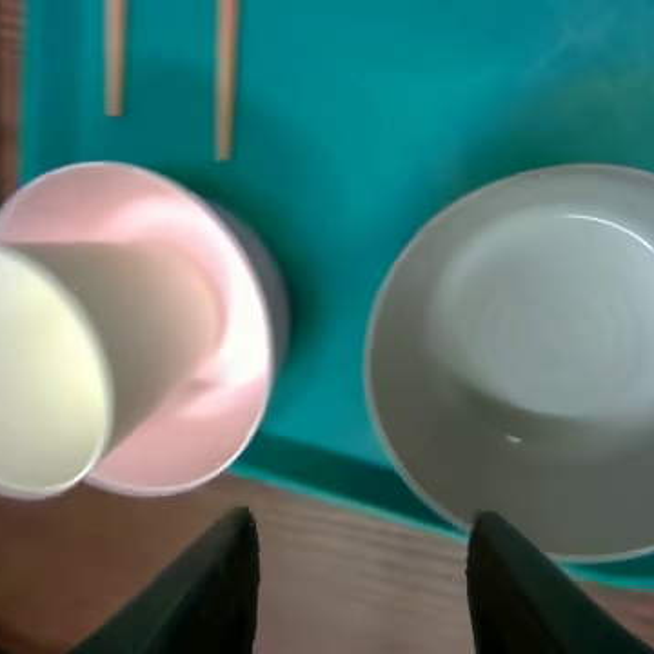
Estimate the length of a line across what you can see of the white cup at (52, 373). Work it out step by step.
Actual size ~ 7.2 cm
Endpoints: (51, 495), (54, 244)
Size in pixels = sqrt((54 - 51)**2 + (495 - 244)**2) = 251 px
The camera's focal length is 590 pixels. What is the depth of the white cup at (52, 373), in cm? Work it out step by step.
Distance from the camera = focal length * actual size / size in pixels = 590 * 7.2 / 251 = 16.9 cm
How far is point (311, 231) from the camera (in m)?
0.230
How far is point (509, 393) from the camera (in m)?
0.221
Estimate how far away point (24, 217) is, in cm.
20.1
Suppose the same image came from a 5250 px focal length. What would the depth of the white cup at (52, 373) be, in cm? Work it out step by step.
Distance from the camera = focal length * actual size / size in pixels = 5250 * 7.2 / 251 = 150.6 cm
